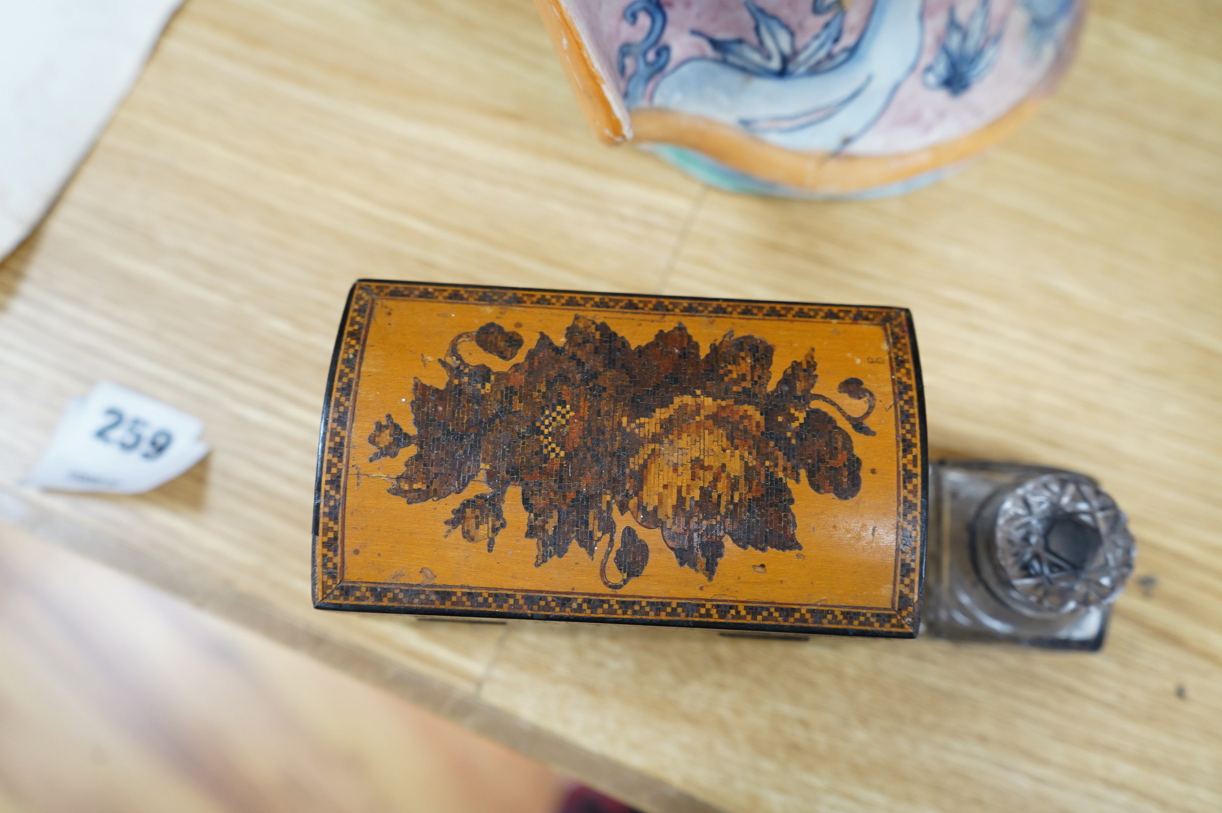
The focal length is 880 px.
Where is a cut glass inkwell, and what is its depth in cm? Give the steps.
Position in the image: (1024, 556)
Endpoints: (931, 532), (1124, 581)
Apparent size = √((1124 − 931)² + (581 − 532)²) = 199 px
Actual size ≈ 5.8 cm
Depth = focal length × actual size / apparent size = 880 × 5.8 / 199 = 25.6 cm
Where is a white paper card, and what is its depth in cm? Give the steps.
Position in the image: (119, 444)
Endpoints: (39, 461), (203, 429)
Apparent size = √((203 − 39)² + (461 − 429)²) = 167 px
Actual size ≈ 5.6 cm
Depth = focal length × actual size / apparent size = 880 × 5.6 / 167 = 29.5 cm
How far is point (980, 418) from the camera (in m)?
0.30
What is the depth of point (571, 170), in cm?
31.9
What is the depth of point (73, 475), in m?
0.30
